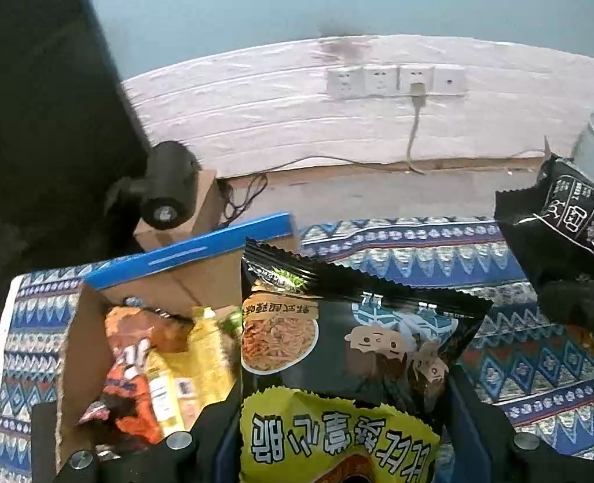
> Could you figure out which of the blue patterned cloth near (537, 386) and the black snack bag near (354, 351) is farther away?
the blue patterned cloth
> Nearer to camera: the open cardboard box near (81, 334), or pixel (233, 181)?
the open cardboard box near (81, 334)
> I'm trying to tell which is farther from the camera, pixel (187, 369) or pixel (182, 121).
pixel (182, 121)
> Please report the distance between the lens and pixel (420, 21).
25.8 in
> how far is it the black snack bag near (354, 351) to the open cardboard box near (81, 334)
11.8 in
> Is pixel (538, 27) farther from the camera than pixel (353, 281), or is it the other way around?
pixel (538, 27)
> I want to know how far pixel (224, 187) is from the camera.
41.5 in
